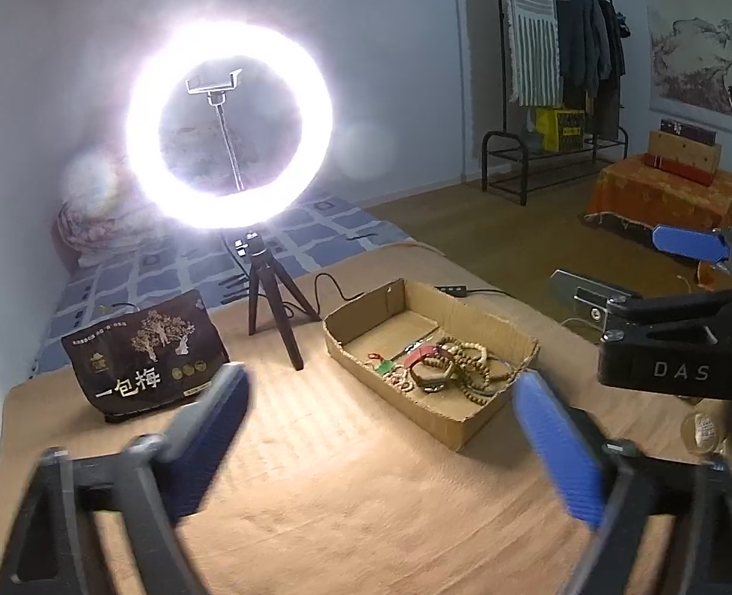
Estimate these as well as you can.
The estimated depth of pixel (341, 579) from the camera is 26.7 cm.
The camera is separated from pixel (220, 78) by 35.8 cm.
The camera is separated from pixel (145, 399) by 45.0 cm.
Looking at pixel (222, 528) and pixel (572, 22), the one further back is pixel (572, 22).
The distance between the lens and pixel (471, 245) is 164.9 cm.
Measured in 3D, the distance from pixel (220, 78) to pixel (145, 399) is 44.6 cm.
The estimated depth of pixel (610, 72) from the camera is 163.3 cm.
